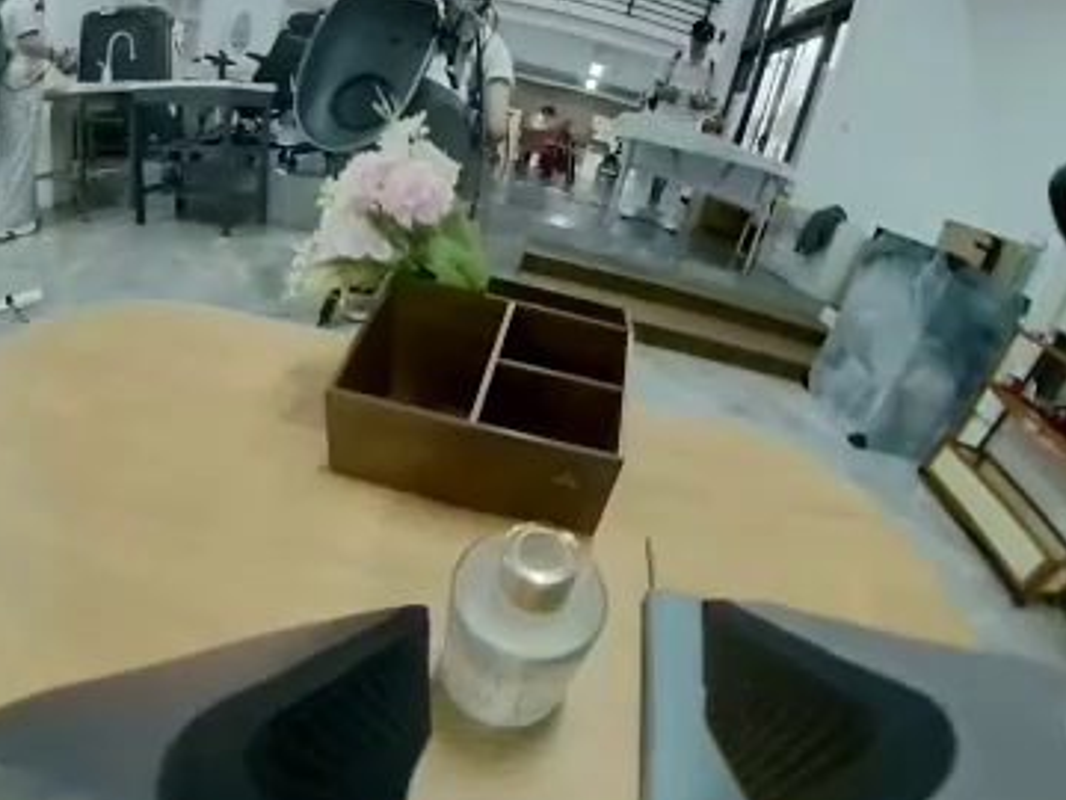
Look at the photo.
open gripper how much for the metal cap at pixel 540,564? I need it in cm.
3.1 cm
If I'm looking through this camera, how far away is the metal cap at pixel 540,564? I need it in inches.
6.2 in
